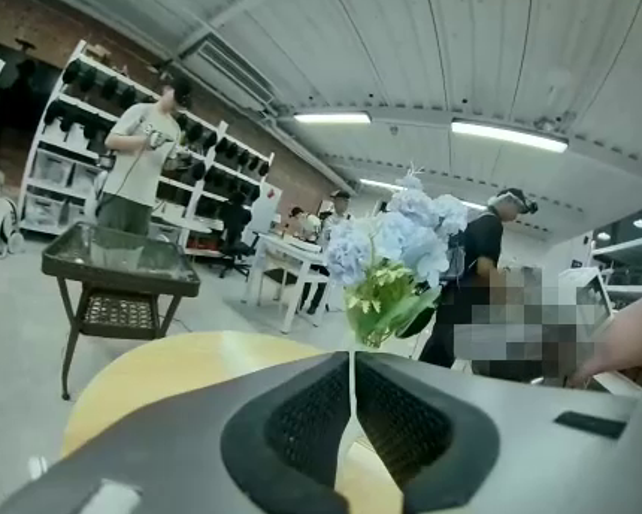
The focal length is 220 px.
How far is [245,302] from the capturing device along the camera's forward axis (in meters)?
2.499

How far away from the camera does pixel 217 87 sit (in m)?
2.778

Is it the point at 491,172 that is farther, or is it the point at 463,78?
the point at 491,172

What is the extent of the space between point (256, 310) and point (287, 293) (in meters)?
0.572

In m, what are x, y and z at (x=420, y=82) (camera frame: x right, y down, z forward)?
(1.026, -1.867, 1.877)

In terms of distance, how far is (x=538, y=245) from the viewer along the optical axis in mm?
3519

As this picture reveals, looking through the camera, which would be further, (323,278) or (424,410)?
(323,278)

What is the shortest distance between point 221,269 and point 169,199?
1.235m

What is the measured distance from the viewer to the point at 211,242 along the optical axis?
3370 millimetres

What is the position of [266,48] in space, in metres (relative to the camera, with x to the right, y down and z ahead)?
(-0.727, -2.472, 2.081)

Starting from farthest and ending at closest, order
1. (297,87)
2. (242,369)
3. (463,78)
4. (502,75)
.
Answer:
(297,87), (463,78), (502,75), (242,369)

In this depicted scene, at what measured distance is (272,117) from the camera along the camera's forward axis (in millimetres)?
3431

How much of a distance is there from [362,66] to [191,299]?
9.902ft

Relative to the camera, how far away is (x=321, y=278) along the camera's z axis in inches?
93.99

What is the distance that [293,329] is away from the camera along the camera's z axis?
2.301 m

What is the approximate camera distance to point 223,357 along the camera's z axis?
439mm

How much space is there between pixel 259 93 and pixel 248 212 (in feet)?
5.934

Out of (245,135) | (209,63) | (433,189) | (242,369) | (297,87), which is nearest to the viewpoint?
(242,369)

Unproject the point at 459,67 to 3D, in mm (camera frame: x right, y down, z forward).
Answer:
(1234, -1744, 1442)

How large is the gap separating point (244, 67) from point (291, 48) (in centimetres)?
73.7

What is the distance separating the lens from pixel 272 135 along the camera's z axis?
3.971 meters

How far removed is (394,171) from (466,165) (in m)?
1.454

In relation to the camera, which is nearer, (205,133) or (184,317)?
(184,317)
